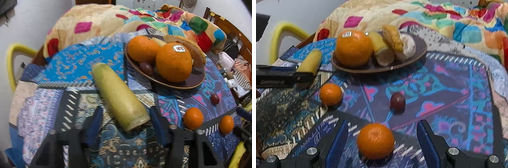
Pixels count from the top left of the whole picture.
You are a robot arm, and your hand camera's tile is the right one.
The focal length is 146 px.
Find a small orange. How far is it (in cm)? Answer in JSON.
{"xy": [375, 140], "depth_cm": 12.7}
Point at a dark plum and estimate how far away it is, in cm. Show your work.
Pixel: (397, 102)
Endpoints: (397, 114), (398, 92)
Span in the image = sqrt((398 - 397)^2 + (114 - 92)^2) = 22 px
Actual span: about 2.9 cm
Distance = focal length * actual span / span in the image = 146 * 2.9 / 22 = 19.2 cm
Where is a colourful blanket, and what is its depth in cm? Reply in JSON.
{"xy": [467, 21], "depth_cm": 50.0}
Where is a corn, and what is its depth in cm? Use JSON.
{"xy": [312, 60], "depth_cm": 26.5}
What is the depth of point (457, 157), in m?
0.066
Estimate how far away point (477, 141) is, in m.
0.132
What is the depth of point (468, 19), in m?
0.506
